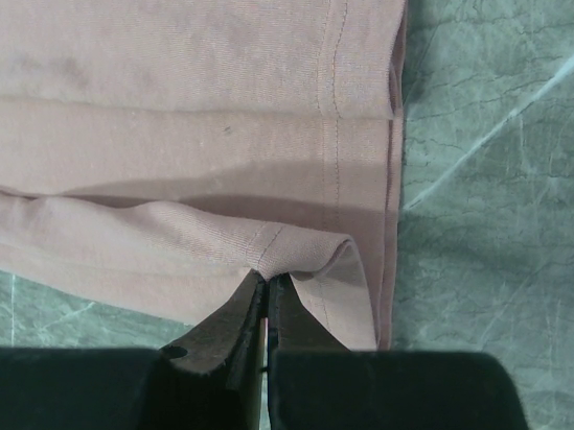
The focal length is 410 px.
Point (239, 64) and point (340, 65) differ in depth, and the closer of them is point (340, 65).
Point (400, 201) and point (24, 217) differ in depth, and the closer of them is point (400, 201).
Relative to the camera, point (443, 224) sits at a depth of 0.16 meters.
Point (229, 112) is at a depth of 0.18 meters.
The camera depth at point (536, 357) is 0.15 meters.
distance from point (536, 357) to point (239, 64) is roughly 0.16 meters
